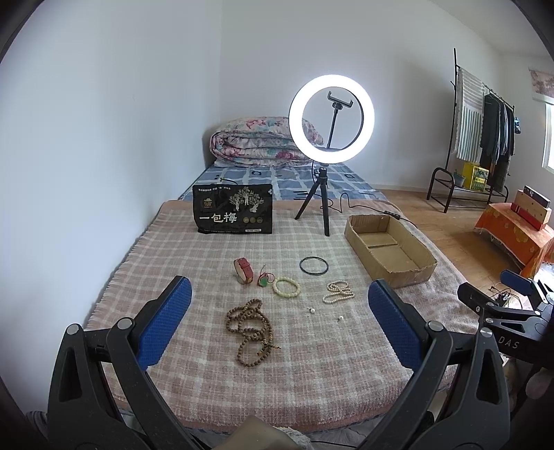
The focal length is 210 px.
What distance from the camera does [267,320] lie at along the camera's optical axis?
0.362 m

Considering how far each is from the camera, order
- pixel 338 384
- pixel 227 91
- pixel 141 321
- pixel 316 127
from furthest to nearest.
1. pixel 316 127
2. pixel 227 91
3. pixel 338 384
4. pixel 141 321

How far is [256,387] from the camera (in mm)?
248

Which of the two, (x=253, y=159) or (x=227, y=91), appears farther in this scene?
(x=227, y=91)

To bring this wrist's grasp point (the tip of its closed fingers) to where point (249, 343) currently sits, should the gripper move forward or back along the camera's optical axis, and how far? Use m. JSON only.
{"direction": "forward", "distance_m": 0.190}

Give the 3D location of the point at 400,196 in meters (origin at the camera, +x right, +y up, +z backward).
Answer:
(1.244, 0.221, -1.901)

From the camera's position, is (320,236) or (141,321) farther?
(320,236)

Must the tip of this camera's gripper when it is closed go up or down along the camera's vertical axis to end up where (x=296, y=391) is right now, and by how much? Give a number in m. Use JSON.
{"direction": "down", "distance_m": 0.225}

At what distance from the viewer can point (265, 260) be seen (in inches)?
20.66

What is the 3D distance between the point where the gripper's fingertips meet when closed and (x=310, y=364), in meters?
0.261

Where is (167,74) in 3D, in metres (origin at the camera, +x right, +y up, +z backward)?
(-0.449, 0.587, -0.637)

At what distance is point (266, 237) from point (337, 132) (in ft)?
5.074

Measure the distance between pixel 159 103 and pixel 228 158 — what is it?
0.708m

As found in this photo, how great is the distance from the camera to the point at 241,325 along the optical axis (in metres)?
0.352

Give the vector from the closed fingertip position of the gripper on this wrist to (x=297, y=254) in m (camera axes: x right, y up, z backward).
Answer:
(0.053, -0.060, -0.419)

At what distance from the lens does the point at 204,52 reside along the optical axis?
100.7 centimetres

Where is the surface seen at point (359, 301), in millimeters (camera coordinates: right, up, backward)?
(172, -175, -404)

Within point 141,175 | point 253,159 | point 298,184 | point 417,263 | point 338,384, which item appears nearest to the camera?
point 338,384

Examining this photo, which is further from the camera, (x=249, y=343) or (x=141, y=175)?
(x=141, y=175)

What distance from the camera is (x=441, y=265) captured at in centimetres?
48.2

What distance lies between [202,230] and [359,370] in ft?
1.829

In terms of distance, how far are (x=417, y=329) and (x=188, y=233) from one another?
64.8 centimetres

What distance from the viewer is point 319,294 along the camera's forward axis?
1.400 ft

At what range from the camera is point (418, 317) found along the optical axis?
0.068 meters

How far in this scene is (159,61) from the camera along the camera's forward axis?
546 mm

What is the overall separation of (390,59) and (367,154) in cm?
103.6

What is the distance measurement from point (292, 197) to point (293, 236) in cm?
33.9
